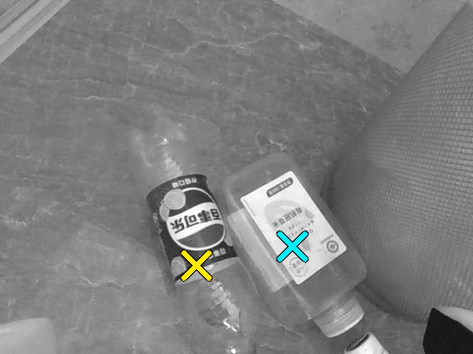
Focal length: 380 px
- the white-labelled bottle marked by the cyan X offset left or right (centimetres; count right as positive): 4.5
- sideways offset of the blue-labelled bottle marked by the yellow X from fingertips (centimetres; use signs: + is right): -3.3
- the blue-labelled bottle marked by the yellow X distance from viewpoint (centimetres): 28.8
